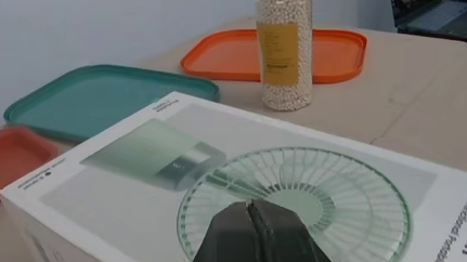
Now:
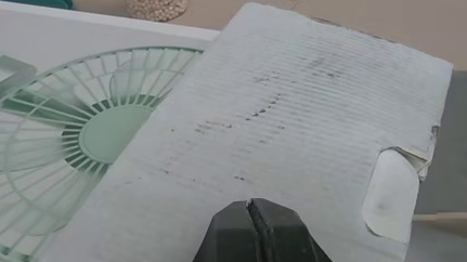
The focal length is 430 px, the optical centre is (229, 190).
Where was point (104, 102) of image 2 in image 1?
[276, 185]
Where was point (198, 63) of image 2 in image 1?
[346, 167]
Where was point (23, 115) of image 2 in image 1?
[221, 188]
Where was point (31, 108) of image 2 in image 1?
[226, 184]
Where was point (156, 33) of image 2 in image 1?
[310, 137]
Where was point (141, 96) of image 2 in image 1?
[302, 184]
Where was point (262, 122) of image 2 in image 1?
[393, 216]
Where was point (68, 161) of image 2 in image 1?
hidden
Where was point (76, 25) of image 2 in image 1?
[250, 124]
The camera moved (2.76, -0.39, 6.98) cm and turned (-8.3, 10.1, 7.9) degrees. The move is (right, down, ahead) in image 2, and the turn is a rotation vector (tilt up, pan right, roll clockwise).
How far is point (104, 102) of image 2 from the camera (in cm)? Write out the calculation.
Same point in image 1: (276, 185)
Lens distortion: small
Corrected for the turn = (276, 185) rotated by (8.3, -10.1, -7.9) degrees = (195, 121)
Shift in x = 195 - 104 = 91 px
Pixels from centre = 195 - 229 = -34 px
Depth = (focal length * move right - pixels from centre * move ahead) / shift = (430 * 2.76 - (-34) * 6.98) / 91 = (1186.8 - (-237.32)) / 91 = 1424.12 / 91 = 15.6 cm
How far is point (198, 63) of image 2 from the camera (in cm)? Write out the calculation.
Same point in image 1: (346, 167)
Lens distortion: small
Corrected for the turn = (346, 167) rotated by (8.3, -10.1, -7.9) degrees = (261, 95)
Shift in x = 261 - 198 = 63 px
Pixels from centre = 261 - 229 = 32 px
Depth = (focal length * move right - pixels from centre * move ahead) / shift = (430 * 2.76 - 32 * 6.98) / 63 = (1186.8 - 223.36) / 63 = 963.44 / 63 = 15.3 cm
